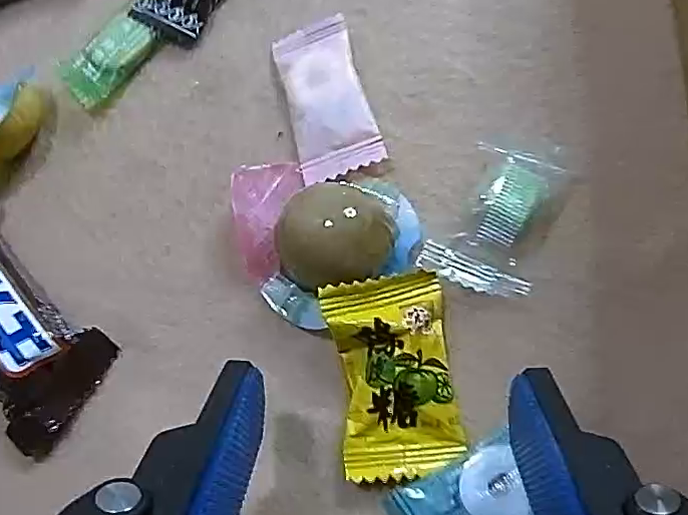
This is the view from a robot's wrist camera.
point-to-point distance the yellow candy at (401,429)–the small teal packet at (462,510): 0.9 inches
the yellow candy at (401,429) est. width: 0.9 inches
the pink sachet at (334,125) width across: 0.8 inches
